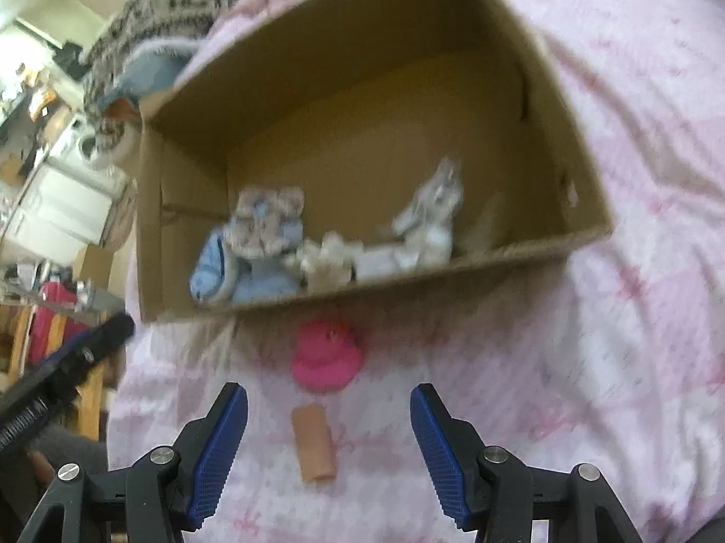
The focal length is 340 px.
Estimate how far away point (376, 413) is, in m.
0.20
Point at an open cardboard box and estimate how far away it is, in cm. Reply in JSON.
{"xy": [573, 157], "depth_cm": 9.8}
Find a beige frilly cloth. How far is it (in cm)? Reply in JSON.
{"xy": [328, 260], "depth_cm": 21.3}
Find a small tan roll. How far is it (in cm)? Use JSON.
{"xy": [315, 442], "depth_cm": 20.2}
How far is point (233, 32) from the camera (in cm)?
55.5
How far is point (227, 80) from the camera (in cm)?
20.8
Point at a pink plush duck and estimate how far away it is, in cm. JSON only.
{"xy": [328, 357], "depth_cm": 19.9}
